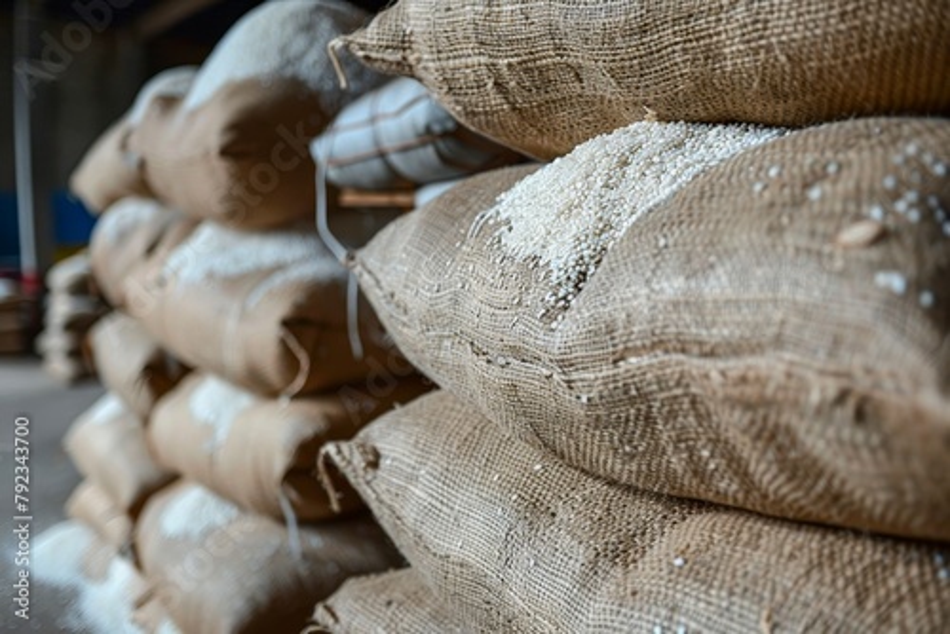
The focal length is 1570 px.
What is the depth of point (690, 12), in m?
1.86
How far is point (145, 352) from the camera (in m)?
3.56
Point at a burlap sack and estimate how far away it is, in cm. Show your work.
Position in the image: (263, 439)
Opposite edges: (152, 448), (426, 388)
Apparent size = sqrt((426 - 152)^2 + (448 - 388)^2) = 280 px
Physical size ≈ 52.0 cm
Depth = focal length * physical size / apparent size = 1570 * 52.0 / 280 = 291.6 cm
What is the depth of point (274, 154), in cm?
301.7
